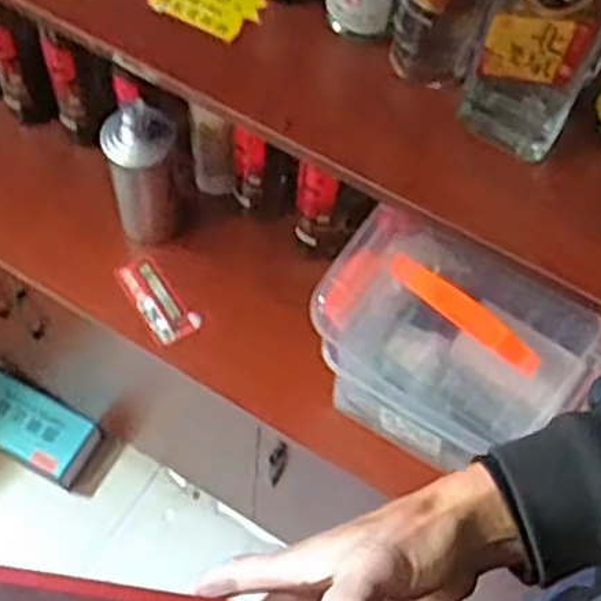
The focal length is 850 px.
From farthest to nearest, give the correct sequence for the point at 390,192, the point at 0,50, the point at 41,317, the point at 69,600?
the point at 41,317, the point at 0,50, the point at 390,192, the point at 69,600

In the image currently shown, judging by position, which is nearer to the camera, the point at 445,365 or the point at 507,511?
the point at 507,511

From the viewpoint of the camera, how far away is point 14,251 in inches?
39.59

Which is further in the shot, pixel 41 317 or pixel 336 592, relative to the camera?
pixel 41 317

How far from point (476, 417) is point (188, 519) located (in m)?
0.77

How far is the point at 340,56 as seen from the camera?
76.3 centimetres

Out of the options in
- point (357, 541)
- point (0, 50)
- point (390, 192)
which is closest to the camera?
point (357, 541)

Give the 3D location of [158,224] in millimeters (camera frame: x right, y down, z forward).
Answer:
(-170, -91, 1014)

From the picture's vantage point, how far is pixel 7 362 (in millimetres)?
1479

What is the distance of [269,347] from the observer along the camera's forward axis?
3.320 feet

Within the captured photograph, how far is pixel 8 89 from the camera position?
105.3 centimetres

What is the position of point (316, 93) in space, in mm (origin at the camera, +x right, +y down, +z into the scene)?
(14, -185, 759)

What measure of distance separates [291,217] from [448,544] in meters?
0.67

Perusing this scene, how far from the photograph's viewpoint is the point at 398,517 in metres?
0.43

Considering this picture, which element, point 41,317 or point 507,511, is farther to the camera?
point 41,317

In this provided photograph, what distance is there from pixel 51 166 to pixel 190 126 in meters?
0.23

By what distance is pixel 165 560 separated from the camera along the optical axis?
1447 mm

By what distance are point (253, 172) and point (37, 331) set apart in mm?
427

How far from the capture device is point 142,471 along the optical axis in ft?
4.85

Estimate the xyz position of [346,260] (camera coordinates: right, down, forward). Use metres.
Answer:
(0.045, -0.040, 0.838)

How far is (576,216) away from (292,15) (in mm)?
309

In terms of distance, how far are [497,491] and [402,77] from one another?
0.42 metres

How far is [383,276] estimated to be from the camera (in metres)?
0.85
